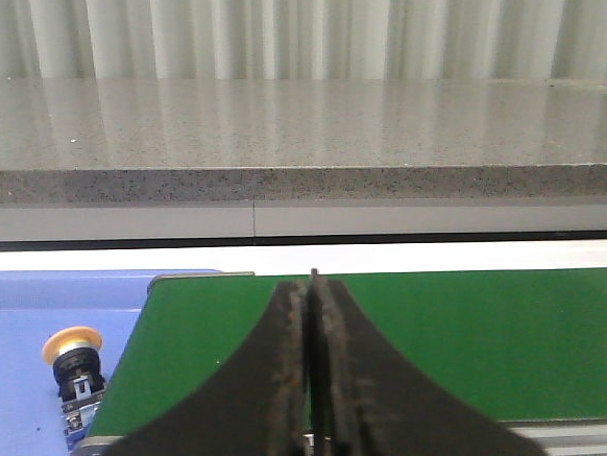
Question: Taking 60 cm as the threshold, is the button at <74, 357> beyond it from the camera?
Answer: nope

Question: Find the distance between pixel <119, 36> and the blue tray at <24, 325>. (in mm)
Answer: My estimate is 732 mm.

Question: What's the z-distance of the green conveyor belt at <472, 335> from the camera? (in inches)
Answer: I'd say 13.0 in.

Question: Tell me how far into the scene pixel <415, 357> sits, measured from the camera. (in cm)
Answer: Roughly 31.3 cm from the viewpoint.

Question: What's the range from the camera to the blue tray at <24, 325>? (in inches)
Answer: Looks like 17.7 in.

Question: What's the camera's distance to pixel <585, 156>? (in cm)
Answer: Depth: 58.8 cm.

